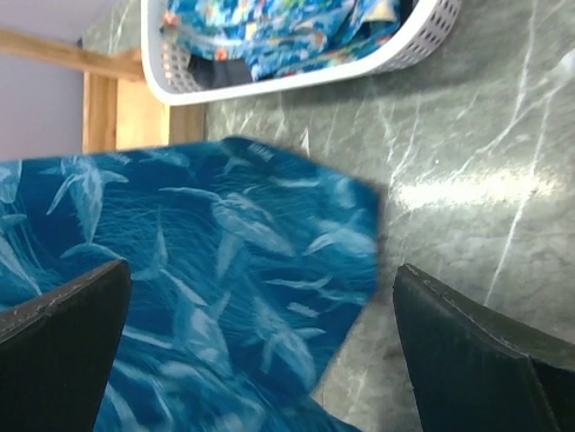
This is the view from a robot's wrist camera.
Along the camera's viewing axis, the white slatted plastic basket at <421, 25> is 29.7 cm out.
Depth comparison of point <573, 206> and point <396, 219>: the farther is point <396, 219>.
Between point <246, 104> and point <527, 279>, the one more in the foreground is point <527, 279>.
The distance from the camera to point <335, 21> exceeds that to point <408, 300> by 25.0 cm.
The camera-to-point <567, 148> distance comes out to 31.7 cm.
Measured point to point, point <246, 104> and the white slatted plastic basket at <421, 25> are 26.8 cm apart.
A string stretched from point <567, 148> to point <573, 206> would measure 3.9 cm.
